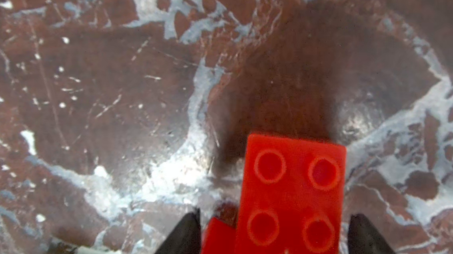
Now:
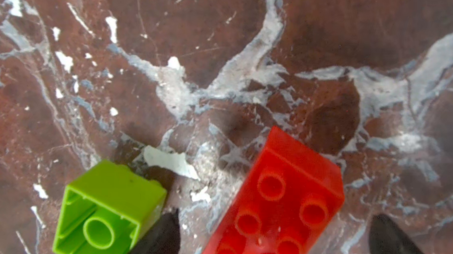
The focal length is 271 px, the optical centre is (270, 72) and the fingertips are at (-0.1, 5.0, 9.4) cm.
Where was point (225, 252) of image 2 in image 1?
out of view
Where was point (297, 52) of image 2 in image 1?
[222, 159]
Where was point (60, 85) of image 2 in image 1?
out of view
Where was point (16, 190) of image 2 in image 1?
out of view
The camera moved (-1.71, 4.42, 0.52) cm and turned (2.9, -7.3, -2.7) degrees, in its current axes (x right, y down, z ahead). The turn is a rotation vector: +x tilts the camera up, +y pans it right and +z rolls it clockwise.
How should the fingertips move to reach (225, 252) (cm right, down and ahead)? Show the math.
In image 1: out of view, so can't triangulate
Depth: about 9.8 cm
Right of the camera: about -1.6 cm
Down from the camera: about 6.1 cm
From the fingertips = (right, down, depth) - fingertips = (-1.6, 6.1, 9.8) - (-0.1, 5.0, 9.4) = (-1.5, 1.1, 0.4) cm
Would the fingertips close on that exact spot? maybe
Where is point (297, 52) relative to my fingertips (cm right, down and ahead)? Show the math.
In image 1: (222, 159)
Lens distortion: small
Corrected for the turn = (222, 159) rotated by (-2.9, 7.3, 2.7) degrees = (252, 171)
Shift in y = 171 - 52 = 119 px
Pixels from centre = 171 - 72 = 99 px
Depth = (focal length * move down - pixels from centre * move ahead) / shift = (271 * 4.42 - 99 * 0.52) / 119 = (1197.82 - 51.48) / 119 = 1146.34 / 119 = 9.6 cm
Right of the camera = (x - centre x) * depth / focal length = (297 - 270) * 9.6 / 271 = 1.0 cm
Down from the camera = (y - centre y) * depth / focal length = (52 - 72) * 9.6 / 271 = -0.7 cm
From the fingertips = (right, down, depth) - fingertips = (1.0, -0.7, 9.6) - (-0.1, 5.0, 9.4) = (1.1, -5.7, 0.2) cm
Would the fingertips close on that exact spot? no
